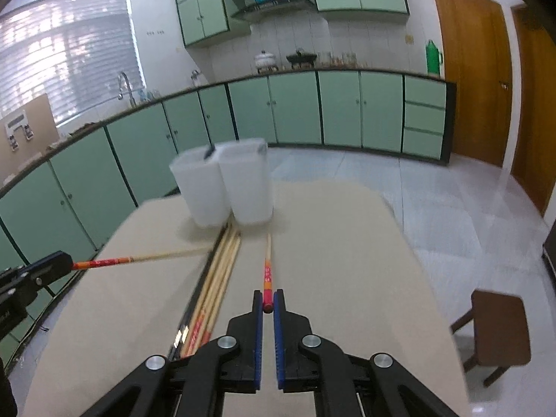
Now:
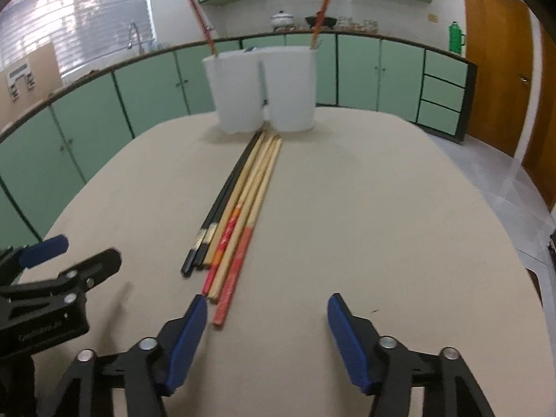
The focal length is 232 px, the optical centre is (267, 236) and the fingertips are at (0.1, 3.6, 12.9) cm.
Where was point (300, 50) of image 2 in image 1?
[249, 160]
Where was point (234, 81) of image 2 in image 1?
[197, 184]
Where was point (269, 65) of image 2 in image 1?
[223, 172]
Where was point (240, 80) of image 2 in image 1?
[202, 183]
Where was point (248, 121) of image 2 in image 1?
[215, 217]
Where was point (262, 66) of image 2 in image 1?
[219, 172]
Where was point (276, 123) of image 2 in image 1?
[239, 217]
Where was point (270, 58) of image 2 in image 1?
[225, 166]
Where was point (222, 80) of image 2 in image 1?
[187, 184]
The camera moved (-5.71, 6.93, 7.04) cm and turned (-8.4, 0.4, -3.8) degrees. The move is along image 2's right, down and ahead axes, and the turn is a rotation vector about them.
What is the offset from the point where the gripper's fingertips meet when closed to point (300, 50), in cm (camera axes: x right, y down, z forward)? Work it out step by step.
Same point in image 1: (249, 160)
Lens distortion: too large to triangulate
Depth by eye ≈ 20.4 cm
Right of the camera ≈ 3.8 cm
Down from the camera ≈ -21.7 cm
Offset = (right, down, depth) − fingertips = (3.8, -21.7, 20.4) − (0.1, 3.6, 12.9) = (3.7, -25.3, 7.5) cm
Would closing now pinch that exact spot? no
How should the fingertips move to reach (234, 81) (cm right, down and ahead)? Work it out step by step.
Same point in image 1: (197, 184)
Lens distortion: too large to triangulate
Depth by eye ≈ 24.5 cm
Right of the camera ≈ -4.2 cm
Down from the camera ≈ -19.7 cm
Offset = (right, down, depth) − fingertips = (-4.2, -19.7, 24.5) − (0.1, 3.6, 12.9) = (-4.3, -23.3, 11.6) cm
Would closing now pinch that exact spot? no
